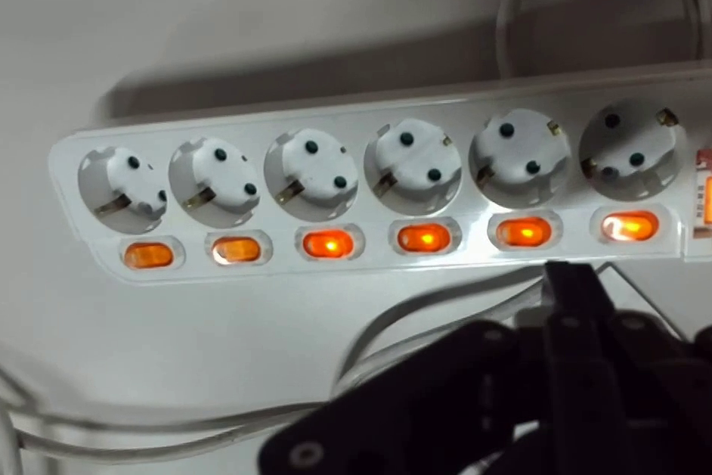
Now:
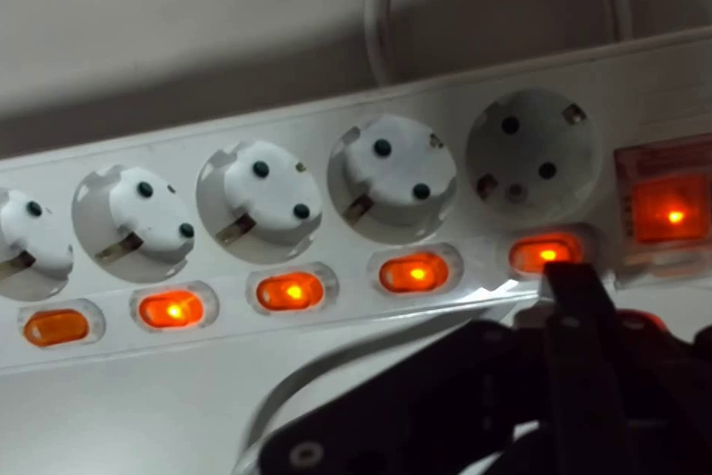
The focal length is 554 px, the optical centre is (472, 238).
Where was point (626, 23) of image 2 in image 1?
[708, 40]
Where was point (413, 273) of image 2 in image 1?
[523, 232]
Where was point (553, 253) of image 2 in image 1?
[637, 225]
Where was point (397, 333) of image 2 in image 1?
[483, 280]
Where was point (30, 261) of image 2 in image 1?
[211, 196]
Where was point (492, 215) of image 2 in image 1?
[592, 191]
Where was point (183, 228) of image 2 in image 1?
[337, 180]
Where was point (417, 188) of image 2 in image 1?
[530, 164]
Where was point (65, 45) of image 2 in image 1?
[248, 24]
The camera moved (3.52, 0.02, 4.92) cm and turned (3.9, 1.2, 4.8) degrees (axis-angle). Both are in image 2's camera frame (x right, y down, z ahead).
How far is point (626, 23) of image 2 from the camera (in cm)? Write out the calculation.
In image 1: (708, 40)
Lens distortion: small
With the camera's turn undone = (708, 40) rotated by (-3.9, -1.2, -4.8) degrees = (674, 65)
Parallax in x = 674 − 626 = 48 px
Pixels from centre = 674 − 472 = 202 px
Depth = (focal length × move right − pixels from centre × move ahead) ÷ parallax = (554 × 3.52 − 202 × 4.92) ÷ 48 = (1950.08 − 993.84) ÷ 48 = 956.24 ÷ 48 = 19.9 cm
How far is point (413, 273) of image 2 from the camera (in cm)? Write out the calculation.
In image 1: (523, 232)
Lens distortion: small
With the camera's turn undone = (523, 232) rotated by (-3.9, -1.2, -4.8) degrees = (512, 266)
Parallax in x = 512 − 413 = 99 px
Pixels from centre = 512 − 472 = 40 px
Depth = (focal length × move right − pixels from centre × move ahead) ÷ parallax = (554 × 3.52 − 40 × 4.92) ÷ 99 = (1950.08 − 196.8) ÷ 99 = 1753.28 ÷ 99 = 17.7 cm
